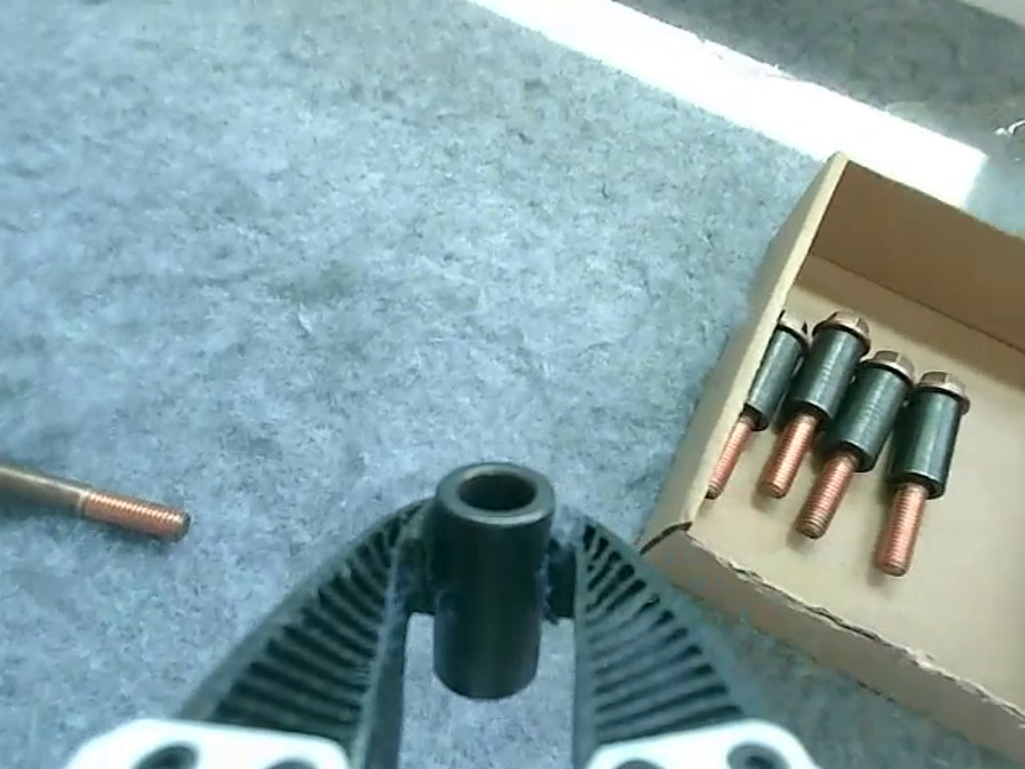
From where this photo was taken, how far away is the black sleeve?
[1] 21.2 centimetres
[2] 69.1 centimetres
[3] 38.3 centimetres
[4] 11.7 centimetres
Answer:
[4]
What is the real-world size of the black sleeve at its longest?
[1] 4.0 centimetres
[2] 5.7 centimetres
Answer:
[1]
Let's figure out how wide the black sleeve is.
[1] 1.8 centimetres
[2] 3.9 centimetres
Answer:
[1]
